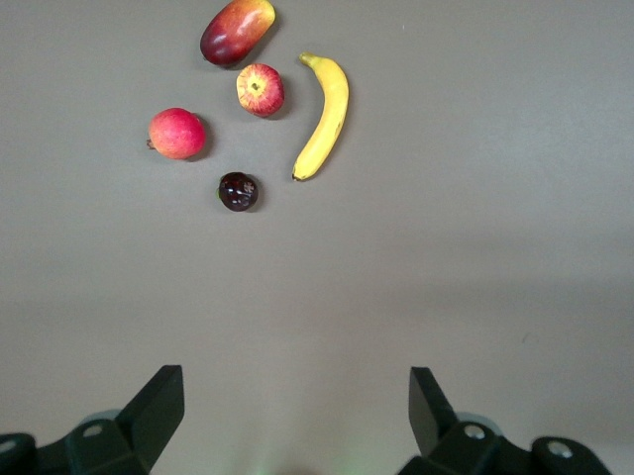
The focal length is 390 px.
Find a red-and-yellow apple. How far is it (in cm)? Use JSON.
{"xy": [259, 83], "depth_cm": 54.0}
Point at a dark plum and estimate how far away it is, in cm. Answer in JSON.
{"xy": [236, 188], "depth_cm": 57.6}
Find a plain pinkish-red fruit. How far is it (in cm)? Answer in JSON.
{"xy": [176, 133], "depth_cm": 55.3}
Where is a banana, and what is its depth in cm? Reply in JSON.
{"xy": [331, 78], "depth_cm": 56.0}
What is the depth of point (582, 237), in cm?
59.9
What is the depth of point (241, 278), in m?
0.647
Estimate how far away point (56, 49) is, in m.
0.612
